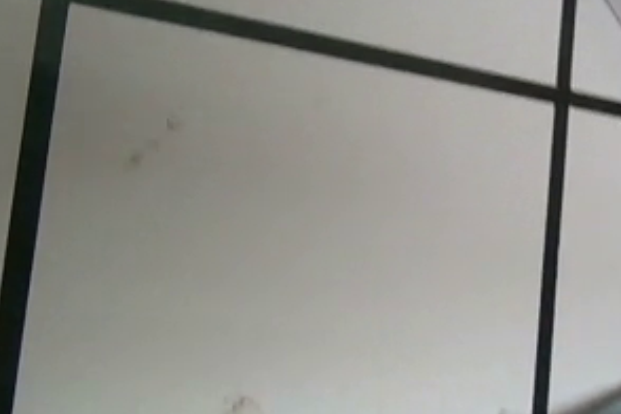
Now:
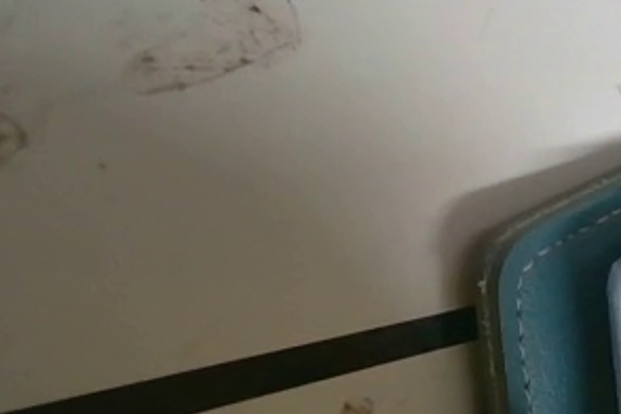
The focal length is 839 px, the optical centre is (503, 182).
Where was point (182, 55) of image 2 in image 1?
out of view
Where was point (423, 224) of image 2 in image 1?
out of view
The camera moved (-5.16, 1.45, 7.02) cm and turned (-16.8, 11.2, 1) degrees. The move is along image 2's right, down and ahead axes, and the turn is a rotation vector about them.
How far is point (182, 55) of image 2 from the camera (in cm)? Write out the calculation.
Same point in image 1: out of view, so can't triangulate
Depth ~ 6.4 cm
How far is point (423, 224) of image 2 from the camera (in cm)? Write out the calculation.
Same point in image 1: out of view, so can't triangulate
Depth ~ 8.3 cm
